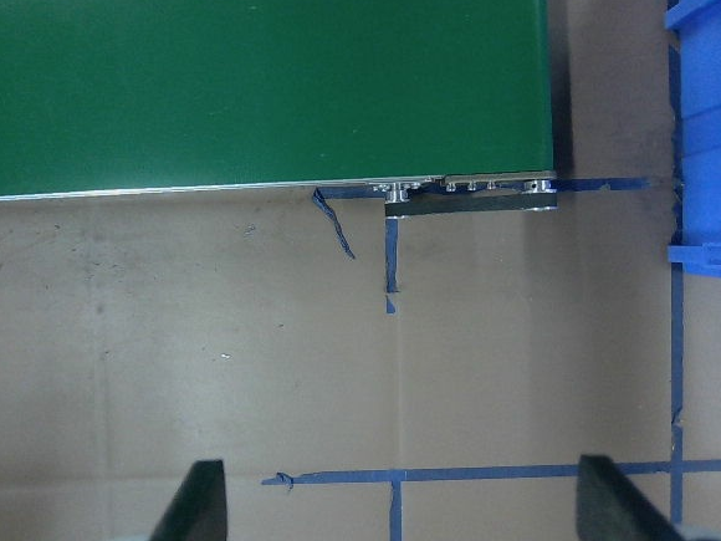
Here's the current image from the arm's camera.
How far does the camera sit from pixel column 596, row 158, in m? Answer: around 0.480 m
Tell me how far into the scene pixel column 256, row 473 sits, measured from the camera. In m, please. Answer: around 0.492 m
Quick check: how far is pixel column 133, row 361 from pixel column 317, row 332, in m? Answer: around 0.157 m
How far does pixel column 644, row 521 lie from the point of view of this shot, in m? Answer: around 0.114 m
